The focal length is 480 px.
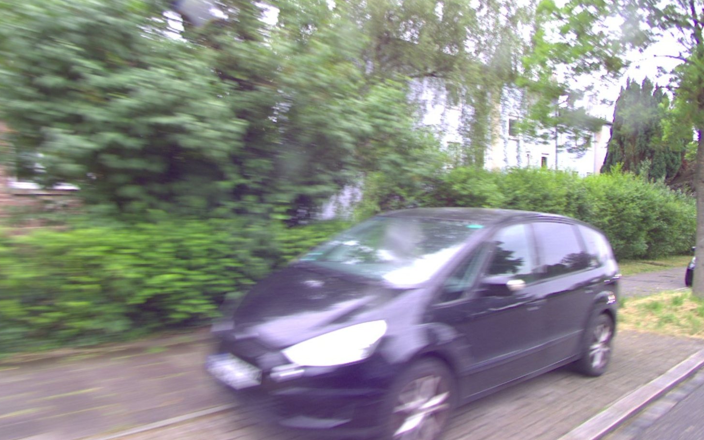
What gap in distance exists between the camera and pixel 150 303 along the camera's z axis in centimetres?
548

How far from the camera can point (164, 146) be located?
6.23 metres

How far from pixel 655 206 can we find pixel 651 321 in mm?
13525

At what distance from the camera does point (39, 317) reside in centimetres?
504

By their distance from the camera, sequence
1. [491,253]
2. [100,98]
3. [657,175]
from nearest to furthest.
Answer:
[491,253] < [100,98] < [657,175]

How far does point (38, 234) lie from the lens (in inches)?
200

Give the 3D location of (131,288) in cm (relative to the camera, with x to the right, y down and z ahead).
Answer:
(-268, 80, 570)

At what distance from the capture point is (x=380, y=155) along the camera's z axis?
7.52 meters

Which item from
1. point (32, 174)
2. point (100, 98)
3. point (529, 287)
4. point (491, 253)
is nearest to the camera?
point (491, 253)

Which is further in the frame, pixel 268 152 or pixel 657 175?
pixel 657 175

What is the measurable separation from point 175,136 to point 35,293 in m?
2.12

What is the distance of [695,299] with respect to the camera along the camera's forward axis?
868cm

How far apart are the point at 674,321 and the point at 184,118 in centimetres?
775

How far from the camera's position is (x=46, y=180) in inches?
228

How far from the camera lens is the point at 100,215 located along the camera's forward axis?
5.42 meters

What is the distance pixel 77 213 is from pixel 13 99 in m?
1.39

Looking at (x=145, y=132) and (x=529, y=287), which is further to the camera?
(x=145, y=132)

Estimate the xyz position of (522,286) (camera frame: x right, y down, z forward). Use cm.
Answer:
(140, 53, 398)

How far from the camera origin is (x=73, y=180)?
536 cm

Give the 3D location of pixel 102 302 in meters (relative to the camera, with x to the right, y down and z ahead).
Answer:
(-2.79, 0.89, 5.23)

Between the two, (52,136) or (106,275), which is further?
(106,275)

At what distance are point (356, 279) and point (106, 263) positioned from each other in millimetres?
2926

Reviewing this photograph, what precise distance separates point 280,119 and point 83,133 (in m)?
2.49
